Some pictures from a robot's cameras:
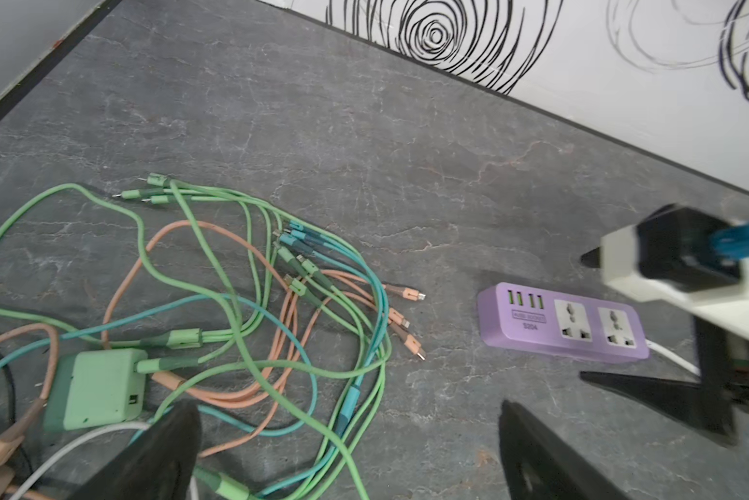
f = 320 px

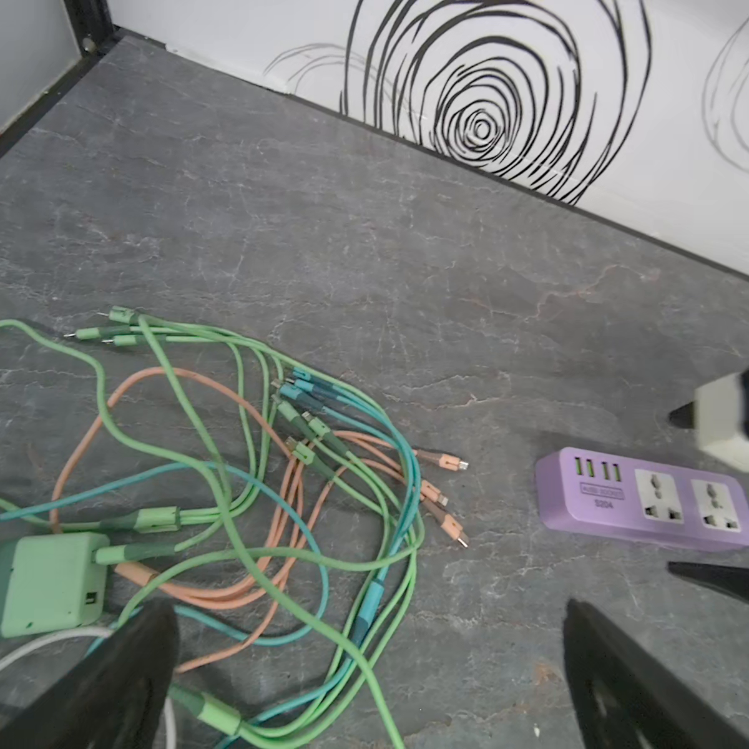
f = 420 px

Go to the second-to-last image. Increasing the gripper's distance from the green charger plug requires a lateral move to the right.
